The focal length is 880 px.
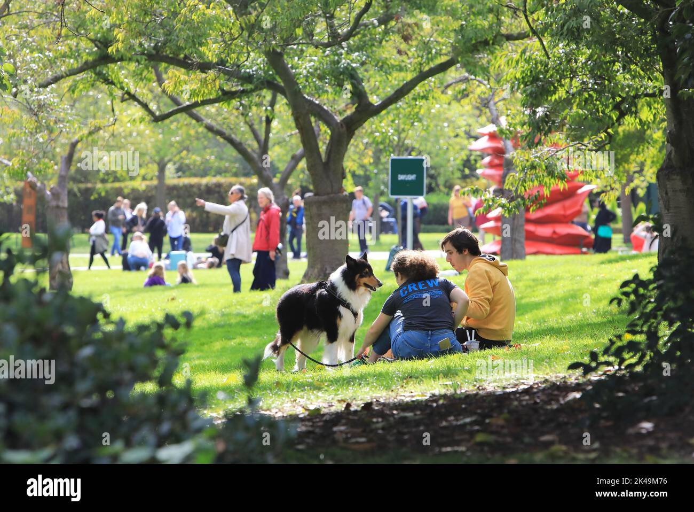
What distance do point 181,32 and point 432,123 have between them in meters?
20.5

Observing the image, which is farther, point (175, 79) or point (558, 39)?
point (175, 79)

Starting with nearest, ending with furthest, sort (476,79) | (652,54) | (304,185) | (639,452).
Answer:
(639,452) → (652,54) → (476,79) → (304,185)

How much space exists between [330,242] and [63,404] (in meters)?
12.7

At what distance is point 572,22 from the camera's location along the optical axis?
8.45 meters

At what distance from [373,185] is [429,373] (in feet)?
117

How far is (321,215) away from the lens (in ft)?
52.1

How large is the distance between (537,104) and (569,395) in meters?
5.63

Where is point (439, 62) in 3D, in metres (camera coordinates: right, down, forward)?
(1.77, -3.73, 16.94)

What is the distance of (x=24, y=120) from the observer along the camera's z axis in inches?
646

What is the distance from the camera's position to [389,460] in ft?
14.4

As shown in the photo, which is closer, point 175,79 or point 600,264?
point 175,79

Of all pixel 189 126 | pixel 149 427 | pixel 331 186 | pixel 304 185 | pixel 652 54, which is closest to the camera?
pixel 149 427

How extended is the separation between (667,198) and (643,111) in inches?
179

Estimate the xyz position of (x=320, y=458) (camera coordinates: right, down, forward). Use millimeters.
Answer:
(-133, 1021, 4441)

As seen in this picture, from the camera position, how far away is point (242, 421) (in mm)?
3422

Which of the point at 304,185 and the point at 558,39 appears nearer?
the point at 558,39

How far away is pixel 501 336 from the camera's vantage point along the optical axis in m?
8.82

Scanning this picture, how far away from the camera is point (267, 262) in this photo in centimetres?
1703

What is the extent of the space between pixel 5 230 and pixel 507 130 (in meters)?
9.48

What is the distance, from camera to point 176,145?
39.1m

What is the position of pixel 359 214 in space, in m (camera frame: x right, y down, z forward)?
(0.39, -1.29, 27.02)

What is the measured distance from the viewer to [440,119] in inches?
1389
